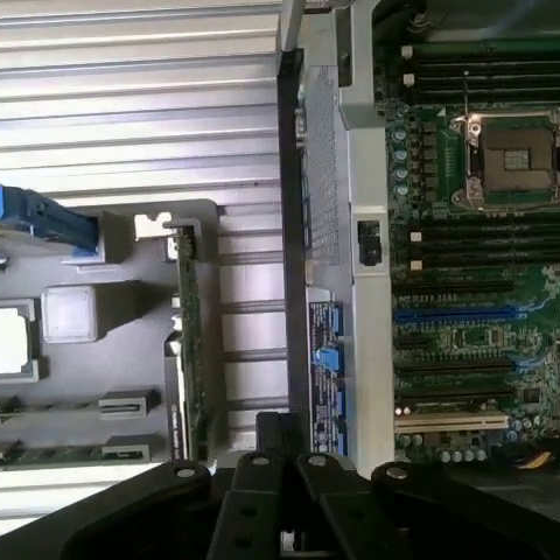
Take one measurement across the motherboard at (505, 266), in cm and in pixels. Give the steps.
Real span ≈ 30.5 cm
Opposite edges: (495, 42), (513, 442)
Span in the image = √((513 − 495)² + (442 − 42)²) = 400 px
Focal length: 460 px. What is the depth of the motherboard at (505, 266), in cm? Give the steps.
Distance from the camera = focal length × real span / span in the image = 460 × 30.5 / 400 = 35.1 cm
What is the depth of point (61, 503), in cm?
37.6
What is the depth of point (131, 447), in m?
0.346
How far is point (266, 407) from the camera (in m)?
0.376
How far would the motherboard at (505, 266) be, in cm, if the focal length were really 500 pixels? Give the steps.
Distance from the camera = focal length × real span / span in the image = 500 × 30.5 / 400 = 38.1 cm
